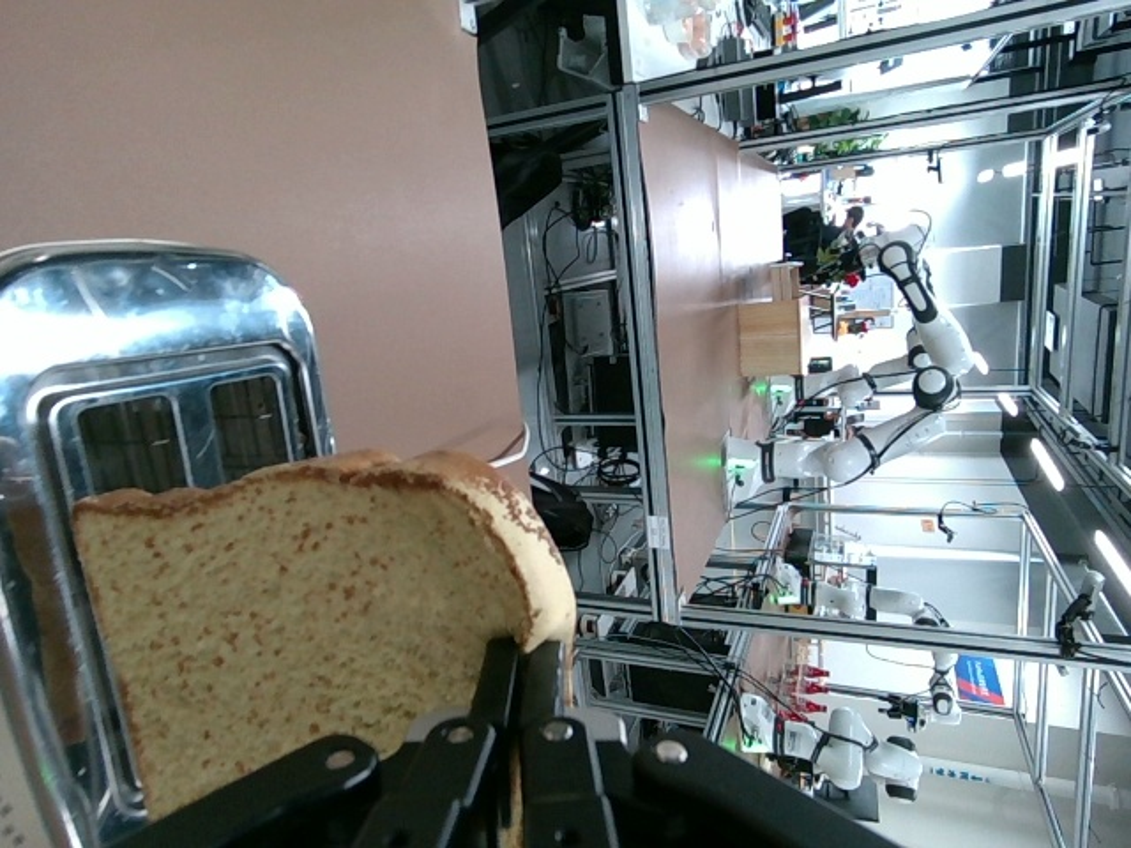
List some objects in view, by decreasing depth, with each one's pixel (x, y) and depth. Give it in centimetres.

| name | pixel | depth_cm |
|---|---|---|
| wooden box | [785, 278] | 250.4 |
| wooden box | [774, 336] | 230.0 |
| silver toaster | [151, 366] | 25.4 |

